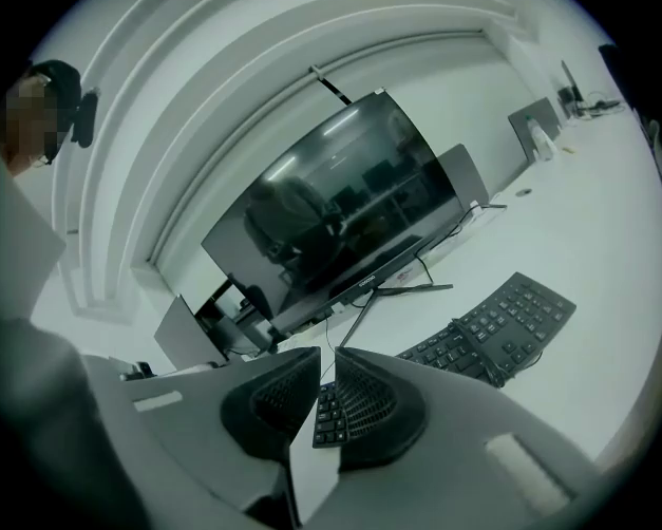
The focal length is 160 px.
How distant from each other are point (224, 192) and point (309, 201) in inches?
29.21

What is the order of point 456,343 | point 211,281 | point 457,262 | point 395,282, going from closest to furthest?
1. point 456,343
2. point 457,262
3. point 395,282
4. point 211,281

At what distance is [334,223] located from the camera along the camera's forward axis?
0.362m

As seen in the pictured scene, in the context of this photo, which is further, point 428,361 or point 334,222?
point 334,222

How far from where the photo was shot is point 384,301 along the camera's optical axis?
0.459 metres

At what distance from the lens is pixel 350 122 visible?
0.939ft

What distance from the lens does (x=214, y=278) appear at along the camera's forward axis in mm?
877

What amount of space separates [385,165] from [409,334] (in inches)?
14.72

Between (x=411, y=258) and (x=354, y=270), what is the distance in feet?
0.795

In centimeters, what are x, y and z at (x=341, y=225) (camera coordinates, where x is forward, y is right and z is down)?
(36.3, 2.5, -9.2)

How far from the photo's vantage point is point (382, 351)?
1.031ft

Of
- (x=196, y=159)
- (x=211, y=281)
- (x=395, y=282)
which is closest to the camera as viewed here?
(x=395, y=282)

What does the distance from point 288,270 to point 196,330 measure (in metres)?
0.567

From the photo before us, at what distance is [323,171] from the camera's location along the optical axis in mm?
326

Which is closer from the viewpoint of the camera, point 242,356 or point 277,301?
point 277,301

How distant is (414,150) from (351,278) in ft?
1.131

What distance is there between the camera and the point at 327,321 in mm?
580

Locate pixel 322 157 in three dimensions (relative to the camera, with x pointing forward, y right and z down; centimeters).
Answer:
(31.6, -1.8, -23.9)

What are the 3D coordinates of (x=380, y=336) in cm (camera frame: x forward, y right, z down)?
(35.4, 11.9, 17.0)

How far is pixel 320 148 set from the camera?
30.9cm

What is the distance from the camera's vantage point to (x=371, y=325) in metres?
0.409

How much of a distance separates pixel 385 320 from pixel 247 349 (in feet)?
2.129

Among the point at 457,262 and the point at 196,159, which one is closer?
the point at 457,262
